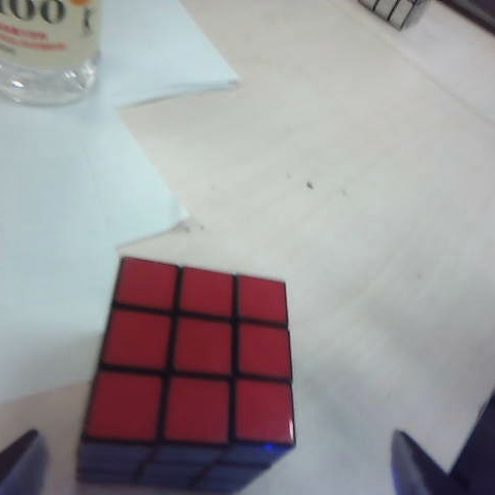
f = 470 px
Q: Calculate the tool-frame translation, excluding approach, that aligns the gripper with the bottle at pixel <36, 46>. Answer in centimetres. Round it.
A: left: 10 / up: 5
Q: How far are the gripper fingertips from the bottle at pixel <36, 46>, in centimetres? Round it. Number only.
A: 21
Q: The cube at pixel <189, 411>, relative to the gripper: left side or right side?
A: left
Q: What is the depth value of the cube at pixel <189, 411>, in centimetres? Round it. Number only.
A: 13
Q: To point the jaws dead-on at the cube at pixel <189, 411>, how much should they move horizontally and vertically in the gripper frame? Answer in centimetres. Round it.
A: left: 1 / down: 2
